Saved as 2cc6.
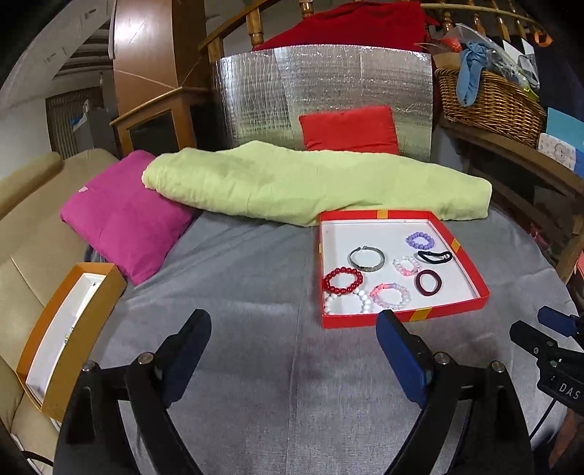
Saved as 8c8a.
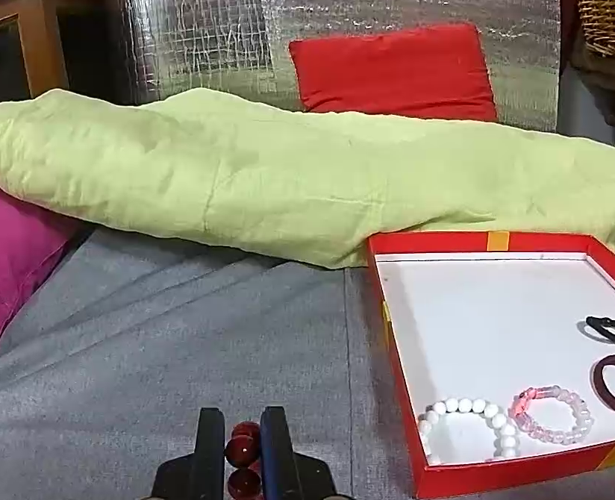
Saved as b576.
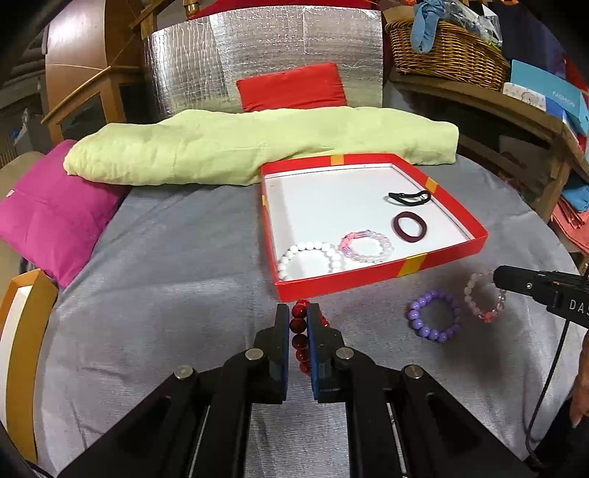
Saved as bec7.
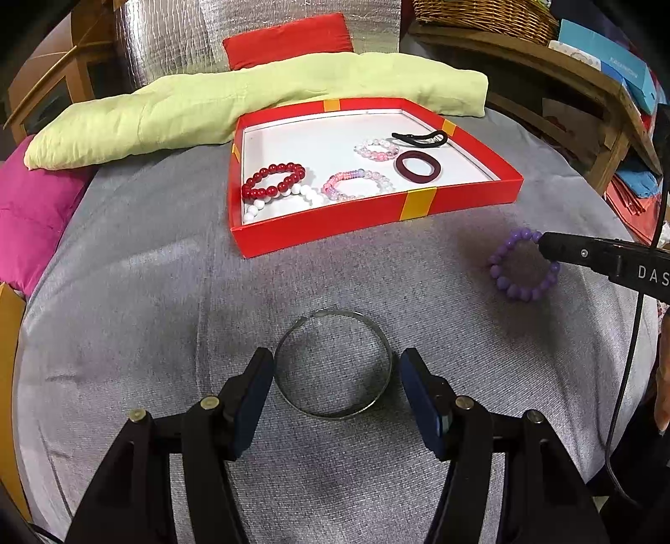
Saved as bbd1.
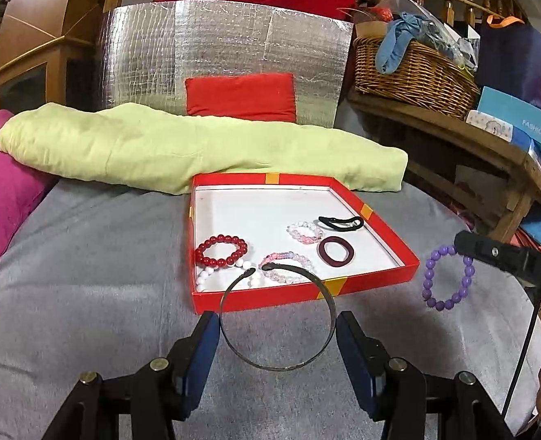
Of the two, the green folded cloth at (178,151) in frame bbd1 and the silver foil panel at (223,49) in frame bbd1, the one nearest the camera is the green folded cloth.
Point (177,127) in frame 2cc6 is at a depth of 29.2in.
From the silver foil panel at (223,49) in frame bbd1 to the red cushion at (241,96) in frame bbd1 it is 9.1in.
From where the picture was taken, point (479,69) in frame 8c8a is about 34.9in away.
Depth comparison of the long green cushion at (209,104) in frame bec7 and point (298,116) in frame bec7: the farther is point (298,116) in frame bec7.
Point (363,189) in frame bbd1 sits 21.2in from the camera.
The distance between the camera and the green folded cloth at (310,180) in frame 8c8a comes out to 16.6in.
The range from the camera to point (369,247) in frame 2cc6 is 16.0in.
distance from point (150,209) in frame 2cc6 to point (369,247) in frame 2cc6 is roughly 19.6in
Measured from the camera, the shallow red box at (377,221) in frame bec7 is 7.3in away.
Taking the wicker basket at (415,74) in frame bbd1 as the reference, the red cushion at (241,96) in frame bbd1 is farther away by 10.1in.
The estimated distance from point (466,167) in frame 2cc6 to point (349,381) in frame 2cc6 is 47.9in.
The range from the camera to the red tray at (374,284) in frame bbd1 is 10.3in.
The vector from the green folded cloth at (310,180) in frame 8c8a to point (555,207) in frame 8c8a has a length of 11.0in.
